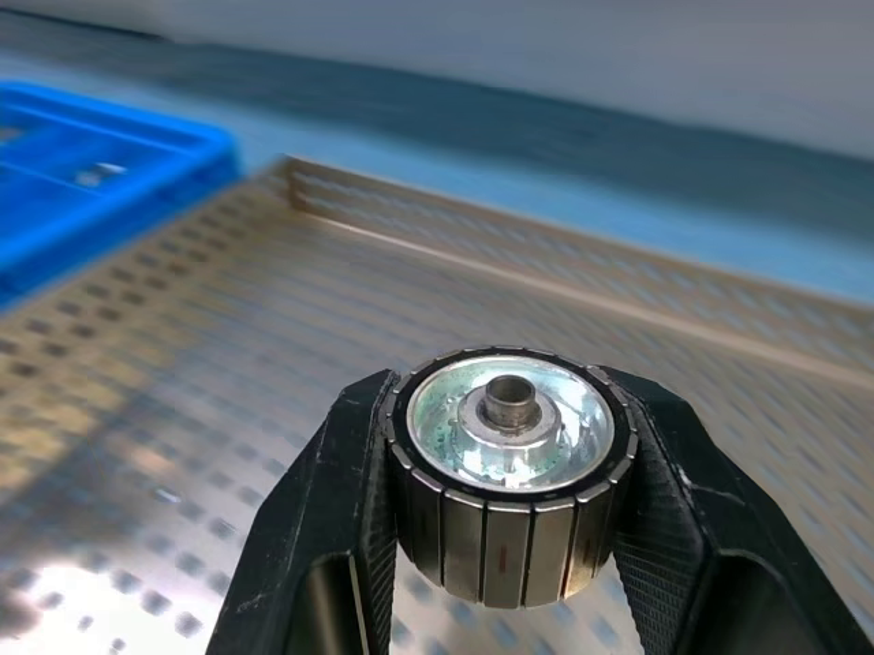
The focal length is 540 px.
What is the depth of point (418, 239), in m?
0.341
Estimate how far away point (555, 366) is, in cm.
8.8
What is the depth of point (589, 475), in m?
0.069
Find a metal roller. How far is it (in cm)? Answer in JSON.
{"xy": [514, 440], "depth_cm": 7.3}
